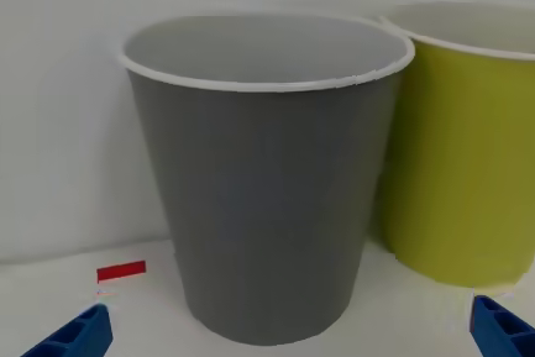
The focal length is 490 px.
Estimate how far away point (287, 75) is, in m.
0.457
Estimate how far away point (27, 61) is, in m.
0.399
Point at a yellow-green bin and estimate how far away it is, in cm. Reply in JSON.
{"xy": [487, 129], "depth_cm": 36.4}
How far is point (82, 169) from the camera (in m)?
0.456
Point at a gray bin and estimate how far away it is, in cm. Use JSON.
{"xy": [266, 164], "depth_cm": 29.4}
